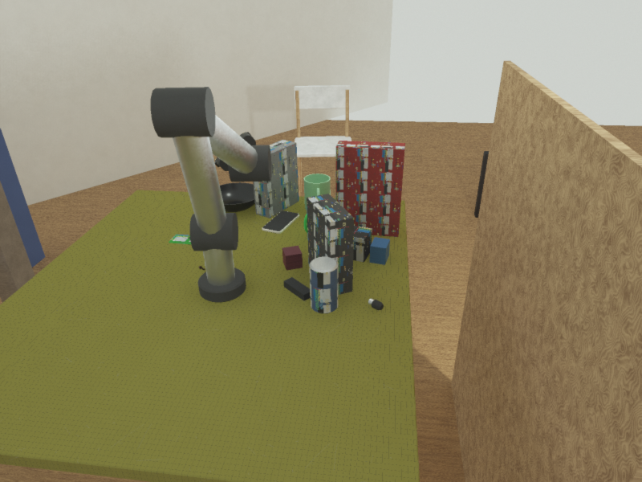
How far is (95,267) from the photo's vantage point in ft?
4.327

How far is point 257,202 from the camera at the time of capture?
61.82 inches

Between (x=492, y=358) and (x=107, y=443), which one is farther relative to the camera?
(x=492, y=358)

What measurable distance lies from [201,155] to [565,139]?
70.2cm

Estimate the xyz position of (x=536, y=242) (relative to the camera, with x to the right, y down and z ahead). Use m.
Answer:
(0.475, 0.003, 1.046)

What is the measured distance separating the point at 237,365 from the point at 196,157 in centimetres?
42.8

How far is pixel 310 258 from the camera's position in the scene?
1.274 meters

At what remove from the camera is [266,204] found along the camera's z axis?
1.549m

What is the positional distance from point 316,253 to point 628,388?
0.733m

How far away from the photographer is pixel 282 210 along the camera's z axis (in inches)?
62.91

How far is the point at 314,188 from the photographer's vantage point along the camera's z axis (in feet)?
5.112

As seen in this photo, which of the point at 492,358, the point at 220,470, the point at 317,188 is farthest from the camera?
the point at 317,188

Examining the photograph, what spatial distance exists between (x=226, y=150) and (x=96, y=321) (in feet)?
1.665

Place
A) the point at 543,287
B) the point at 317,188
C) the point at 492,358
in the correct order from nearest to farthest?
the point at 543,287
the point at 492,358
the point at 317,188

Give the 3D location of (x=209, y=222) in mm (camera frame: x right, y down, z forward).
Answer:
(-250, -40, 1061)

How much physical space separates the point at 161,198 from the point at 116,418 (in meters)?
1.003

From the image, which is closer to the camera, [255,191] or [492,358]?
[492,358]

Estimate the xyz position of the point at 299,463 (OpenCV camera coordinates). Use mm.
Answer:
(-35, 363, 777)

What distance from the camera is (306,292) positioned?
116.7cm

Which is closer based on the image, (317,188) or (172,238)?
(172,238)

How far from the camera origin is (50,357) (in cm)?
100.6

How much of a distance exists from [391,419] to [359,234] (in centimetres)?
56.4

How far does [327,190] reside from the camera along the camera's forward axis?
62.21 inches
